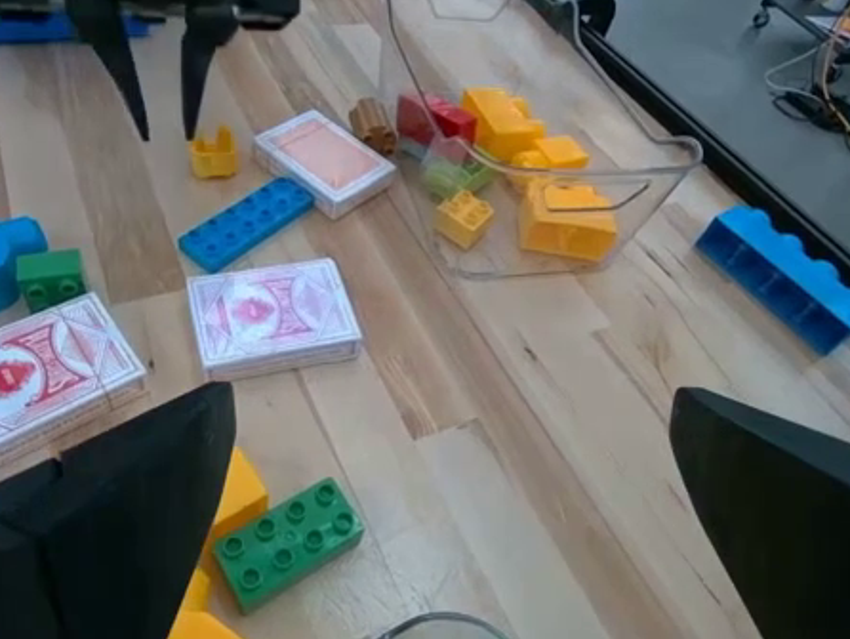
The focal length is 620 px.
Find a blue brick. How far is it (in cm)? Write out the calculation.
Location: (789, 281)
Opposite edges: (765, 305), (805, 256)
Size in the image = √((805 − 765)² + (305 − 256)²) = 63 px
Actual size ≈ 4.7 cm
Distance from the camera = focal length × actual size / size in the image = 620 × 4.7 / 63 = 46.3 cm
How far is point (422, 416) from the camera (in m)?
0.363
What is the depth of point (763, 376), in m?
0.434
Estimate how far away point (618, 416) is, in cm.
38.9
